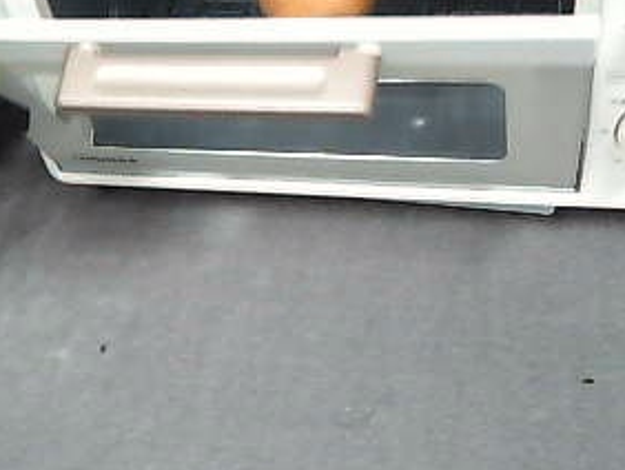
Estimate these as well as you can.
In terms of distance from the camera, does the point at (96, 262) exceed the point at (109, 65)?
yep
I'm wondering how far the point at (552, 209) is from the point at (464, 289). Reply in plain English.
6.1 cm
Estimate how far from the lens the point at (32, 444) is. Reply in plain English.
49.0 cm.
